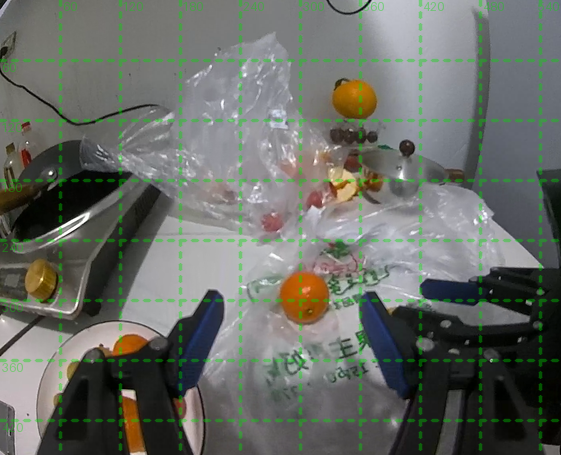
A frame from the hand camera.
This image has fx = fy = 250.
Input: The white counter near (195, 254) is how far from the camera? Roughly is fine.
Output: 31 centimetres
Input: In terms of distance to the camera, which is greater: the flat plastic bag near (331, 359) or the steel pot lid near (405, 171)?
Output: the steel pot lid
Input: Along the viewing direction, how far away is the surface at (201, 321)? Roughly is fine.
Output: 9 centimetres
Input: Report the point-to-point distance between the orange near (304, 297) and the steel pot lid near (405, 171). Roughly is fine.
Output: 30 centimetres
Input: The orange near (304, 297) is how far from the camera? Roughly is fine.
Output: 20 centimetres
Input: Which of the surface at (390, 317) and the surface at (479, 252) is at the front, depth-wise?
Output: the surface at (390, 317)
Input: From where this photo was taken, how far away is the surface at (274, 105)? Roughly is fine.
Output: 31 centimetres
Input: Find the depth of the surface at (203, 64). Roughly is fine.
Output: 45 centimetres
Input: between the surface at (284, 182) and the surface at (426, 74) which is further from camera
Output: the surface at (426, 74)
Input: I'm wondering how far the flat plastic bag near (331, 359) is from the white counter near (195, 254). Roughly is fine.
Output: 21 centimetres
